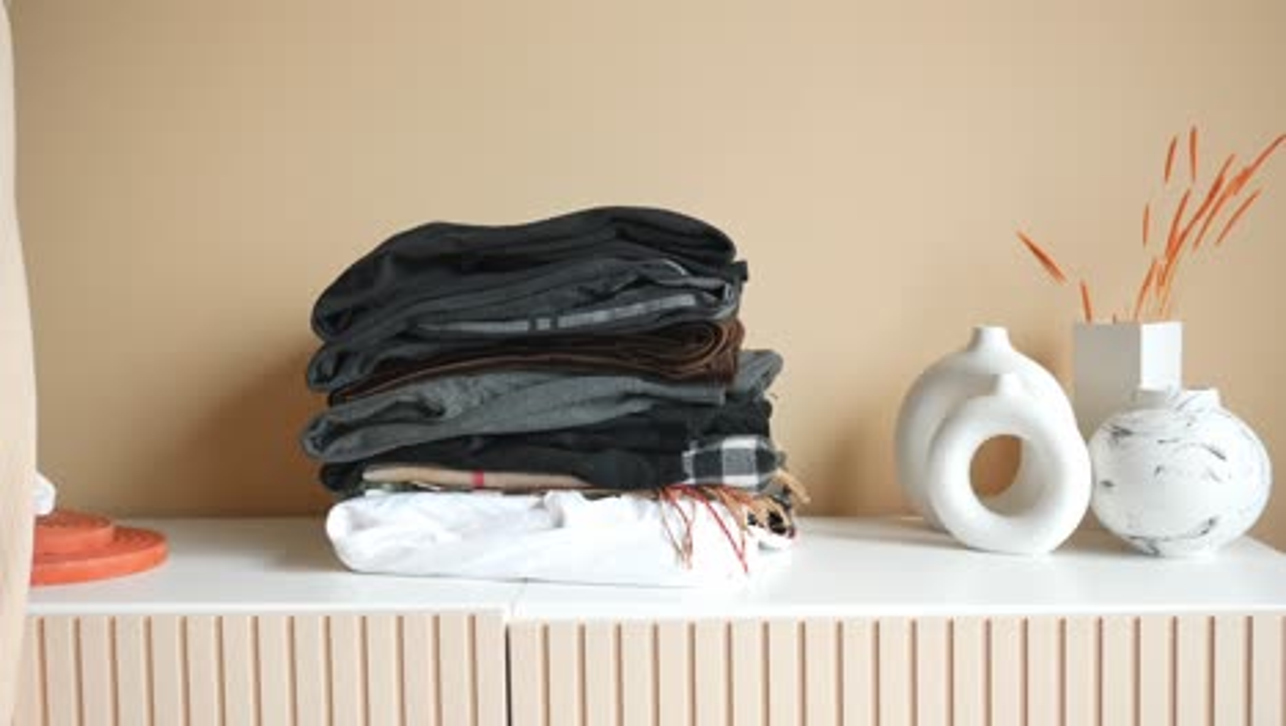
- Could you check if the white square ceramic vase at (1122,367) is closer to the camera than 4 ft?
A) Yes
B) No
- B
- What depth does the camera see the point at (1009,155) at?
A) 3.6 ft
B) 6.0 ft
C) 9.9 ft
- B
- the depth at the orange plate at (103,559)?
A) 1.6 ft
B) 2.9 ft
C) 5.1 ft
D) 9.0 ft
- C
